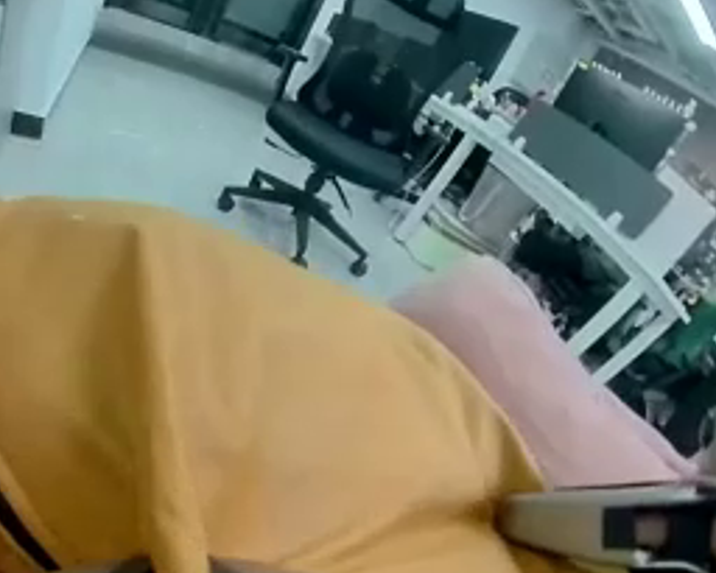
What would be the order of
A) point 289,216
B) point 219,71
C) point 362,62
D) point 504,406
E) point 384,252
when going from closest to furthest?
point 504,406 → point 362,62 → point 289,216 → point 384,252 → point 219,71

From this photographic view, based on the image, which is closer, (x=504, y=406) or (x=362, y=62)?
(x=504, y=406)

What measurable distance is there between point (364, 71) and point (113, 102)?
1267mm

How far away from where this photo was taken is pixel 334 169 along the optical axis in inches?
55.56

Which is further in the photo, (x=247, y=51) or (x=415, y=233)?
(x=247, y=51)

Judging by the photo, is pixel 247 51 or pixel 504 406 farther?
pixel 247 51

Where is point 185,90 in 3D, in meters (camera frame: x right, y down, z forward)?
(-1.071, -1.407, 2.714)

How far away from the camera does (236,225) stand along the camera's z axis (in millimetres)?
1546

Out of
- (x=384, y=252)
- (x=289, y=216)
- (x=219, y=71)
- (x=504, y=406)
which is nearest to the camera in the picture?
(x=504, y=406)

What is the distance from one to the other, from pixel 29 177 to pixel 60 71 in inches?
28.45

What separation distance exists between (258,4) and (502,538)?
13.741ft

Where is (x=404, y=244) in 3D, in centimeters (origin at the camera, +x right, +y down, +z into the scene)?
(25.8, -23.3, 254.9)

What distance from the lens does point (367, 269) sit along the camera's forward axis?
194.2 cm

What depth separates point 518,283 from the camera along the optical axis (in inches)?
17.29

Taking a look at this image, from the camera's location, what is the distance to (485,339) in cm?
38.4

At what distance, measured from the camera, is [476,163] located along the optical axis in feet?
9.155

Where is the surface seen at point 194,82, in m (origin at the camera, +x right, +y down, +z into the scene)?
(-1.113, -1.612, 3.003)

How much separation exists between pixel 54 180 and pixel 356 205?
174.4 centimetres

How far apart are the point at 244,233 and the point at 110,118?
0.949 metres

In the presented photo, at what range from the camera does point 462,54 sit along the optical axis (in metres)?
1.694

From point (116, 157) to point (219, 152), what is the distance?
2.186 ft

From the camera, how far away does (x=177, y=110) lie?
2255mm

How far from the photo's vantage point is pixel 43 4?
3.287 feet
